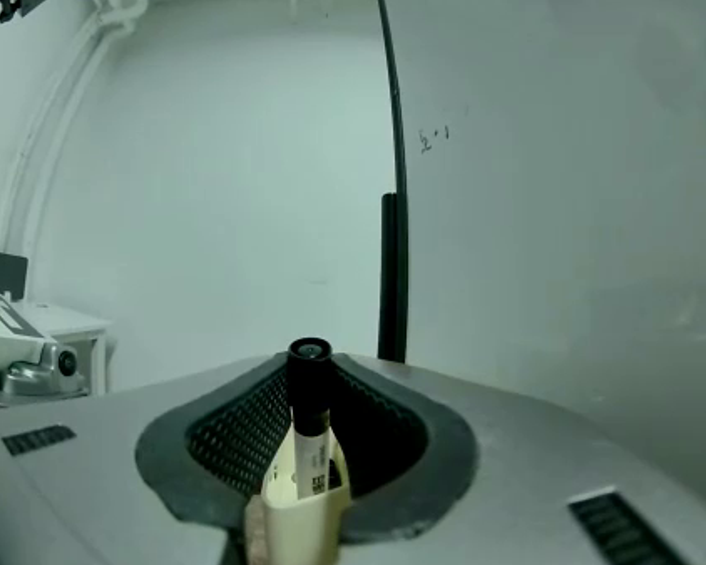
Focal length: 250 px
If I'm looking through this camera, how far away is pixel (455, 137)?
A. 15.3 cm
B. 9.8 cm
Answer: A
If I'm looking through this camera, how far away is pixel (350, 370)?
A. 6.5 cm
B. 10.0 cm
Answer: B
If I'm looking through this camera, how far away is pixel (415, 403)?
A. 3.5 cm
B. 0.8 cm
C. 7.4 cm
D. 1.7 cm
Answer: C
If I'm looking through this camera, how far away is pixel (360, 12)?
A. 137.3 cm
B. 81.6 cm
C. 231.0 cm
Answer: A
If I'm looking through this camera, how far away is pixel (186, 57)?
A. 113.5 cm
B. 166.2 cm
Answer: A
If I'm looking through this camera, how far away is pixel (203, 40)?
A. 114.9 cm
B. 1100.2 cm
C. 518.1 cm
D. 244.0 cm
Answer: A
